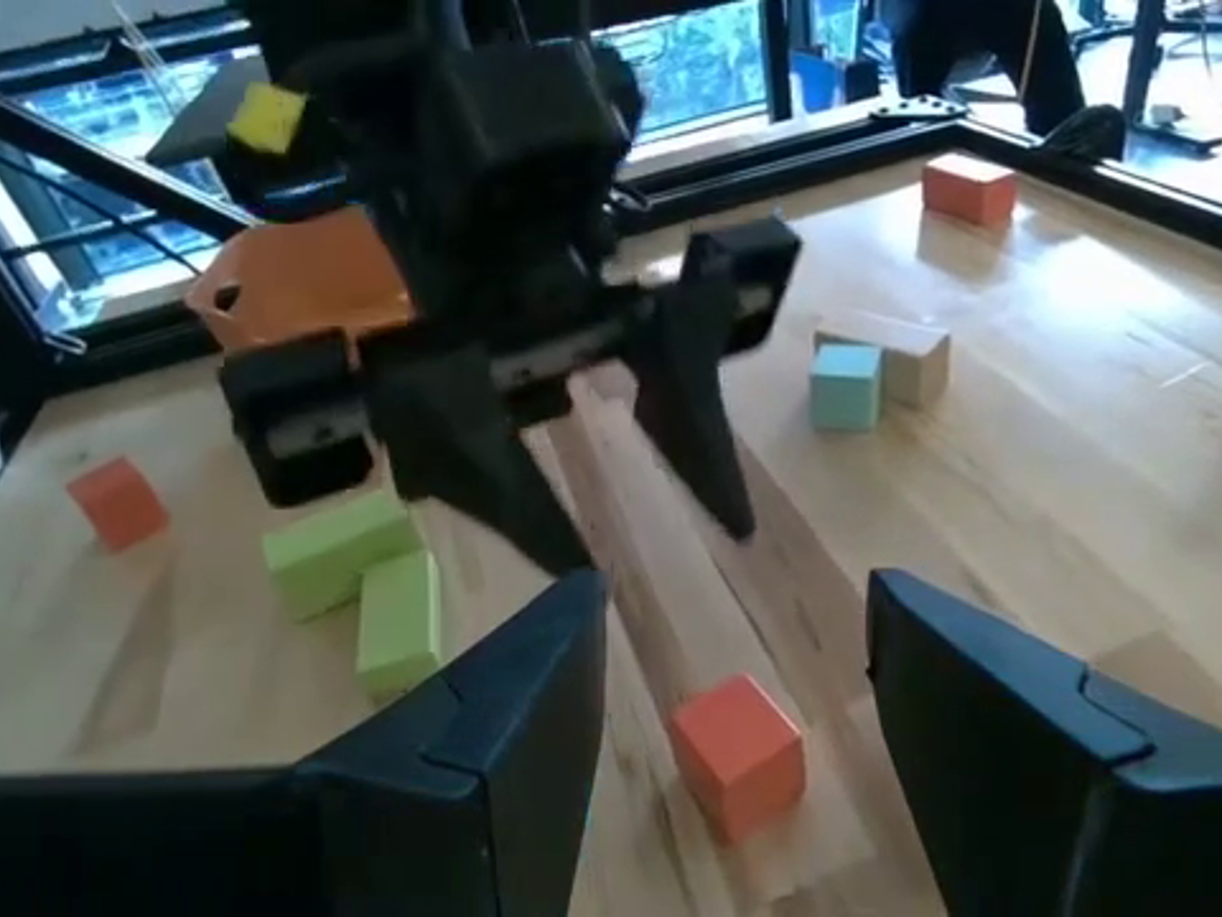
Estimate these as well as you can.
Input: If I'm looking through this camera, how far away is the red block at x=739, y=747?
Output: 23.7 centimeters.
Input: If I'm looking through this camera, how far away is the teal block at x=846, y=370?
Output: 38.5 centimeters.
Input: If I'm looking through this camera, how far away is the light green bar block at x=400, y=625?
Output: 31.8 centimeters.
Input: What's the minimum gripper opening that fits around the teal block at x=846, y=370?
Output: 3.1 centimeters.
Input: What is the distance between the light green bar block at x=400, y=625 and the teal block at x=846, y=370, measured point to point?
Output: 22.3 centimeters.
